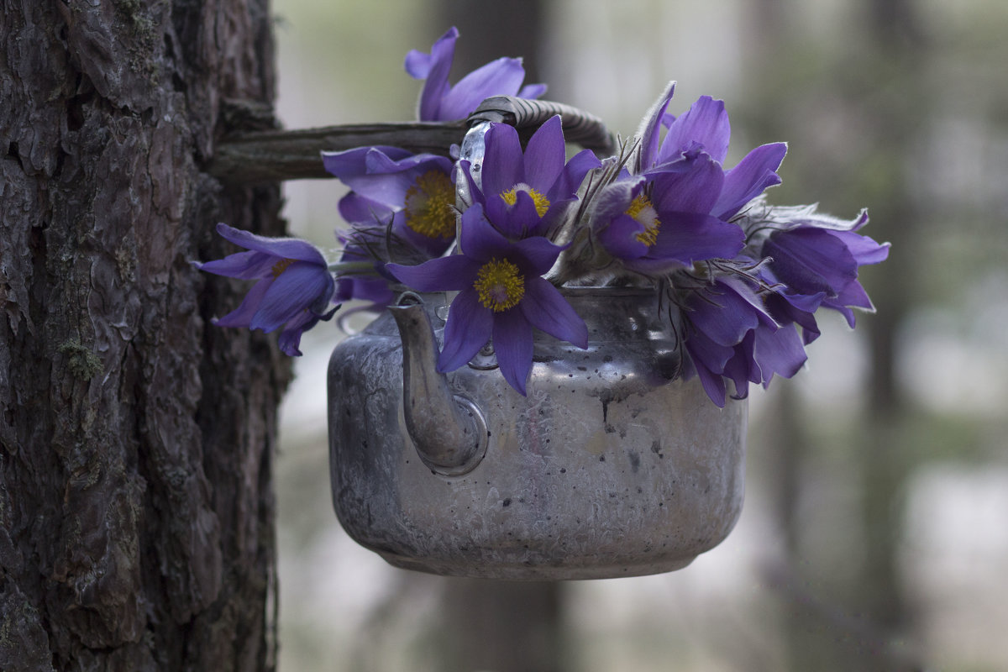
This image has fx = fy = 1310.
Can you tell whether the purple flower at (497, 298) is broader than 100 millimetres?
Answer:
nope
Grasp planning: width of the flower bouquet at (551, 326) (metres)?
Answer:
Maybe 0.272 metres.
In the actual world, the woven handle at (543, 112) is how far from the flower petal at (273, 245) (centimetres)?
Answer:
~13.0 centimetres
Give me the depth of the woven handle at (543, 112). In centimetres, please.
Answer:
Depth: 56.5 centimetres.
